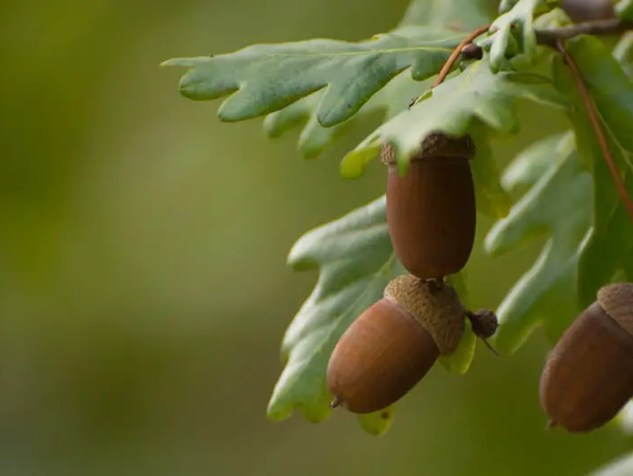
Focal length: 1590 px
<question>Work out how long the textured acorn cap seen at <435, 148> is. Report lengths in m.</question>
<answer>0.015 meters</answer>
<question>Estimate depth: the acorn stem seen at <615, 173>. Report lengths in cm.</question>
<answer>28.4 centimeters</answer>
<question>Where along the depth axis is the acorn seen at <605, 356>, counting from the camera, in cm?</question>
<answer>25.9 centimeters</answer>
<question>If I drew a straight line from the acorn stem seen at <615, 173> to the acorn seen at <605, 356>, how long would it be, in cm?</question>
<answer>4.0 centimeters</answer>
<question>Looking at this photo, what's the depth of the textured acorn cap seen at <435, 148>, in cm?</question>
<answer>25.6 centimeters</answer>
